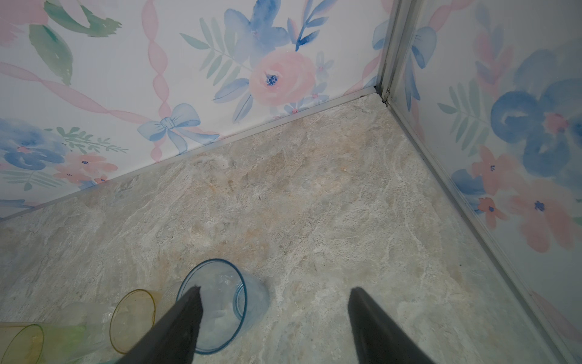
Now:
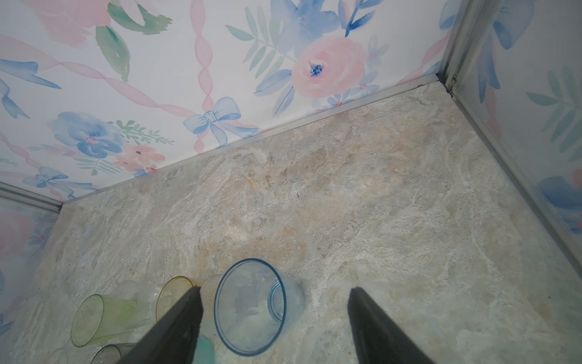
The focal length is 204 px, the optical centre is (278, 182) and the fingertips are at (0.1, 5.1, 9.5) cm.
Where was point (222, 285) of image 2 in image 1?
[184, 289]
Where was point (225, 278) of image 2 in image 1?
[186, 282]
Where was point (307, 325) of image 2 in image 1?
[272, 321]
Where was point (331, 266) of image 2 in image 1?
[292, 261]
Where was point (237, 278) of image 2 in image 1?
[199, 282]
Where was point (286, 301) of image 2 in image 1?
[248, 294]
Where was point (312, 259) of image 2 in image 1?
[274, 257]
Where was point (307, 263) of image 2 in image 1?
[270, 261]
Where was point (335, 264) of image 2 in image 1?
[295, 259]
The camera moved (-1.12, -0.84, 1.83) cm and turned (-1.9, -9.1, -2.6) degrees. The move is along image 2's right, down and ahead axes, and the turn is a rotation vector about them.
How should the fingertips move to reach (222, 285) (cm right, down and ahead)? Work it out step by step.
Same point in image 1: (184, 289)
Lens distortion: small
With the camera's turn undone = (184, 289) rotated by (1.9, 9.1, 2.6) degrees = (218, 271)
Shift in y = 271 - 285 = -14 px
Pixels from centre = 271 - 182 = 89 px
Depth = (focal length * move down - pixels from centre * move ahead) / shift = (204 * (-0.84) - 89 * 1.83) / (-14) = (-171.36 - 162.87) / (-14) = -334.23 / (-14) = 23.9 cm
Right of the camera ≈ -6.6 cm
Down from the camera ≈ 11.3 cm
Offset = (right, down, depth) - fingertips = (-6.6, 11.3, 23.9) - (0.1, 5.1, 9.5) = (-6.7, 6.2, 14.4) cm
Between the fingers? no
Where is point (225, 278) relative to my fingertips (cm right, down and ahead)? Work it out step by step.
Same point in image 1: (186, 282)
Lens distortion: small
With the camera's turn undone = (186, 282) rotated by (1.9, 9.1, 2.6) degrees = (220, 265)
Shift in y = 265 - 278 = -13 px
Pixels from centre = 265 - 182 = 83 px
Depth = (focal length * move down - pixels from centre * move ahead) / shift = (204 * (-0.84) - 83 * 1.83) / (-13) = (-171.36 - 151.89) / (-13) = -323.25 / (-13) = 24.9 cm
Right of the camera ≈ -6.4 cm
Down from the camera ≈ 10.9 cm
Offset = (right, down, depth) - fingertips = (-6.4, 10.9, 24.9) - (0.1, 5.1, 9.5) = (-6.5, 5.8, 15.4) cm
Between the fingers? no
